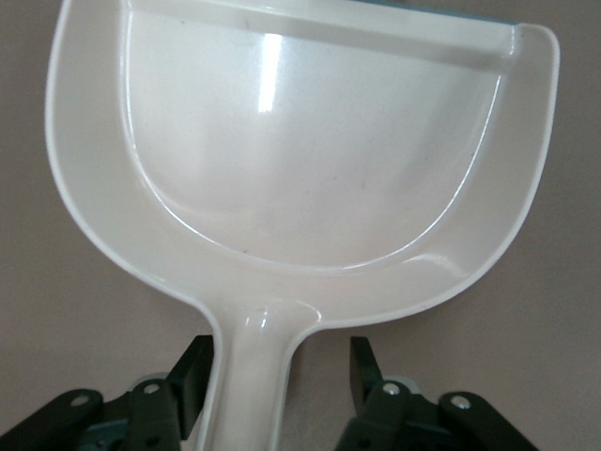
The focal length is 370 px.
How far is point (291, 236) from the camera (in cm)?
18.4
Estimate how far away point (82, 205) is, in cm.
14.2
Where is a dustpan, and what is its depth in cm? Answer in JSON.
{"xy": [307, 166], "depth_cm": 18.4}
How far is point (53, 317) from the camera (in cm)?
20.8
